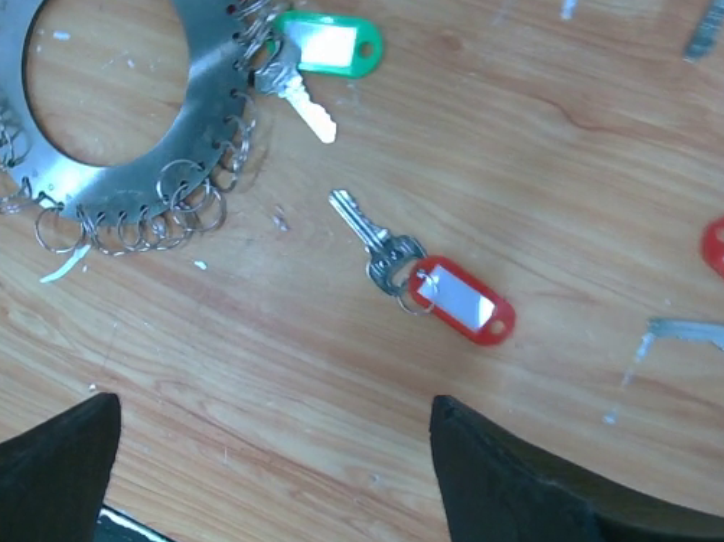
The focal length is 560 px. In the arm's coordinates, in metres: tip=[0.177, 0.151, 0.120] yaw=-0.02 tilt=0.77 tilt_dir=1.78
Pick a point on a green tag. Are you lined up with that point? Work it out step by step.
Green tag: pixel (338, 43)
Spot straight below the gripper: (332, 351)
Offset right in the image ≈ 0.001 m
Offset up in the image ≈ 0.130 m
Image right, in the arm's axes = (cos(yaw), sin(yaw)) = (cos(-0.02), sin(-0.02)) = (1.000, -0.020)
Image up, in the arm's axes = (-sin(yaw), cos(yaw)) = (0.020, 1.000)
Move = offset right × image right + offset up × image up = 0.001 × (1.000, -0.020) + 0.130 × (0.020, 1.000) = (0.004, 0.130) m
New position = tip + move = (0.177, 0.151) + (0.004, 0.130) = (0.181, 0.281) m
Length of the move = √(0.004² + 0.130²) = 0.130 m
Lined up (within 0.02 m)? 0.130 ≥ 0.02, so no
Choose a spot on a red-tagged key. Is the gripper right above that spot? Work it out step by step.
Red-tagged key: pixel (440, 287)
Spot straight below the gripper: (332, 351)
Offset right in the image ≈ 0.045 m
Offset up in the image ≈ 0.030 m
Image right, in the arm's axes = (cos(yaw), sin(yaw)) = (cos(-0.02), sin(-0.02)) = (1.000, -0.020)
Image up, in the arm's axes = (-sin(yaw), cos(yaw)) = (0.020, 1.000)
Move = offset right × image right + offset up × image up = 0.045 × (1.000, -0.020) + 0.030 × (0.020, 1.000) = (0.046, 0.029) m
New position = tip + move = (0.177, 0.151) + (0.046, 0.029) = (0.223, 0.180) m
Length of the move = √(0.046² + 0.029²) = 0.054 m
Lined up (within 0.02 m)? 0.054 ≥ 0.02, so no
